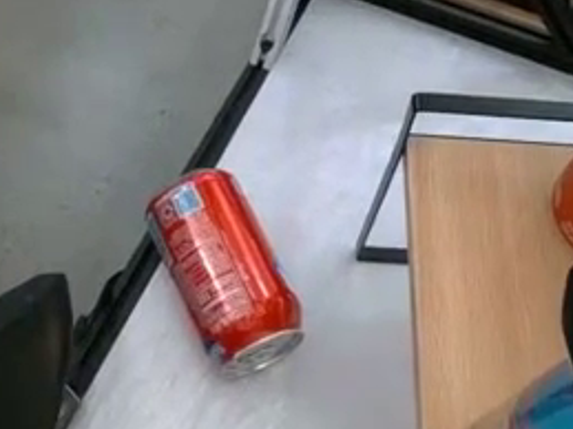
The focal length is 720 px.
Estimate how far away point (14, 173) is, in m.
1.481
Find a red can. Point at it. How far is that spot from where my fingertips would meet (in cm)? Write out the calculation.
Where the fingertips would meet: pixel (316, 313), depth ~ 10.9 cm
Red can: pixel (209, 237), depth ~ 43.1 cm
Forward = object depth - fingertip depth = 43.1 - 10.9 = 32.2 cm
Right of the fingertips ~ -3.4 cm
Down from the fingertips ~ 0.9 cm
Total distance = sqrt(forward**2 + right**2 + down**2) = sqrt(32.2**2 + (-3.4)**2 + 0.9**2) = 32.4 cm
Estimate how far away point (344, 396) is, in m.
0.452
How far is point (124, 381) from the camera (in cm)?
45.3
